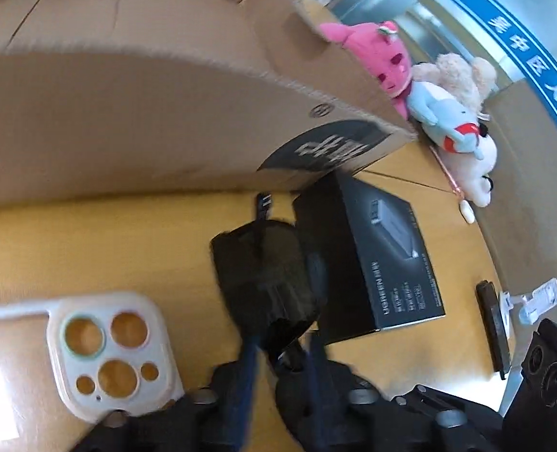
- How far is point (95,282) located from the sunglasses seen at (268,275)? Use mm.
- 79 mm
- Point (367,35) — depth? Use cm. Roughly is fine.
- 40 cm
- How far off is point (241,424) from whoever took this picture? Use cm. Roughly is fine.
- 7 cm
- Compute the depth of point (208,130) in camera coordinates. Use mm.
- 114 mm
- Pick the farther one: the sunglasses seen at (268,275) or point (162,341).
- the sunglasses seen at (268,275)
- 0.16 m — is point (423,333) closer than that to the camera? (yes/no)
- no
